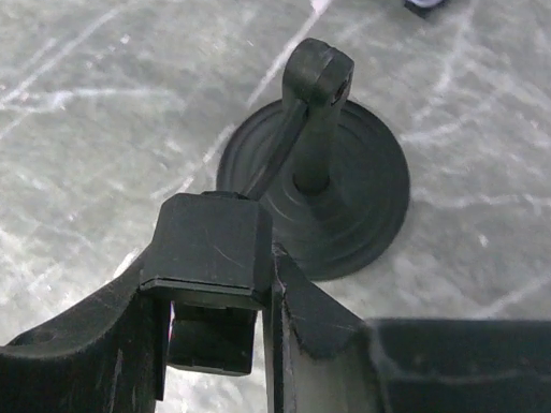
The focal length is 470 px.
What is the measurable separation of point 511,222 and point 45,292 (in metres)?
0.29

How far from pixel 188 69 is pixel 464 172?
18.4cm

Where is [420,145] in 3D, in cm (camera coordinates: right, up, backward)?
(8.6, 3.7, -28.5)

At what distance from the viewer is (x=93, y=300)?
92mm

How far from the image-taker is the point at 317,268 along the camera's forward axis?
10.53 inches

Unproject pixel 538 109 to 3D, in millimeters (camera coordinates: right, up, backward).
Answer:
(153, 57, -281)

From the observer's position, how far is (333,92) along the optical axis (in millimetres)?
136

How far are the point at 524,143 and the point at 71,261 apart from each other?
28.6cm

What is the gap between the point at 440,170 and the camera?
28.1 centimetres

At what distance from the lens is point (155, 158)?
0.30 m

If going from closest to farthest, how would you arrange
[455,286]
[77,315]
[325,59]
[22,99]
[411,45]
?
1. [77,315]
2. [325,59]
3. [455,286]
4. [411,45]
5. [22,99]

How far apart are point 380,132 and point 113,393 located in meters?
0.23

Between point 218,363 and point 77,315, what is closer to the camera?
point 77,315

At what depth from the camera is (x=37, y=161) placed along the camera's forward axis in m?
0.31

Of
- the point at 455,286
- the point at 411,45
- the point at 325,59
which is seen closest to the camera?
the point at 325,59

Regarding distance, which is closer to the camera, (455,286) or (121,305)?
(121,305)

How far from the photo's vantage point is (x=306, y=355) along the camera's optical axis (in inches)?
2.65

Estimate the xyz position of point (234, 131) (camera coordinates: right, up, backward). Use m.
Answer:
(-0.027, 0.048, -0.296)

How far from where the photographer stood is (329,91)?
0.441ft

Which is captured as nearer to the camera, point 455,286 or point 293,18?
point 455,286

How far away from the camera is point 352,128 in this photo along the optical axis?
10.93 inches

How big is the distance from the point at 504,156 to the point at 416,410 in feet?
0.90
